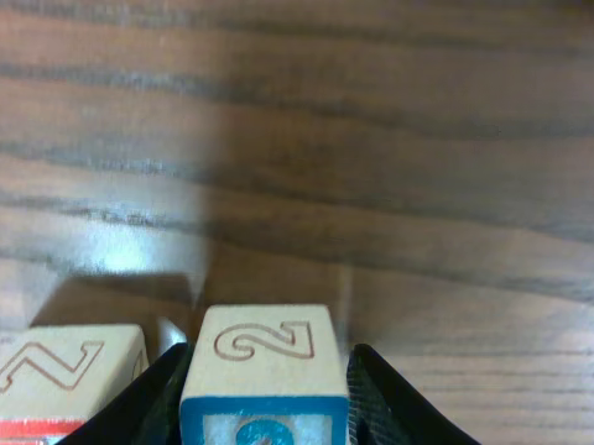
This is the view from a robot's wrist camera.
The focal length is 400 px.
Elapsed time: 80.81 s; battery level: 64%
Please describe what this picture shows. The picture shows two cream-coloured blocks with engraved tops on a dark brown wood-grain surface, one with a blue-bordered front face between two dark gripper fingers and the other with a red-bordered front face to its left.
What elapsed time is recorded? The recorded elapsed time is 80.81 s.
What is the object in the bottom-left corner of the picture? It is a cream-coloured block with a character engraved on its top and a red border on its front face.
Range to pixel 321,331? It's about 8.9 cm away.
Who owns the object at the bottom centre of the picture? The owner of that object cannot be determined from the photo.
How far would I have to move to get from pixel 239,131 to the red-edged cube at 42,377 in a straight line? Around 6.5 cm, point to point.
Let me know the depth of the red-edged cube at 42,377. The camera is 7.8 cm from the red-edged cube at 42,377.
